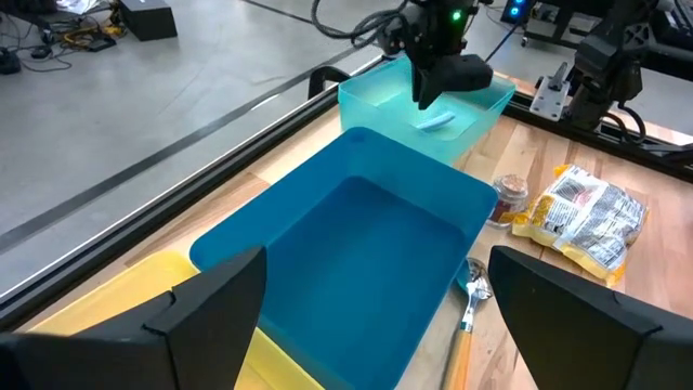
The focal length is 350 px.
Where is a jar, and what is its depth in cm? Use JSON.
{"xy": [509, 184], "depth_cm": 39.4}
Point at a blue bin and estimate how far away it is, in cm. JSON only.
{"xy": [366, 223], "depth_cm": 40.5}
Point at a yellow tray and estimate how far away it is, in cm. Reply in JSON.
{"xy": [271, 372], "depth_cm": 25.3}
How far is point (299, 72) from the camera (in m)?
2.68
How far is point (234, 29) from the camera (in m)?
3.17
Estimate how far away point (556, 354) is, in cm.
7.8
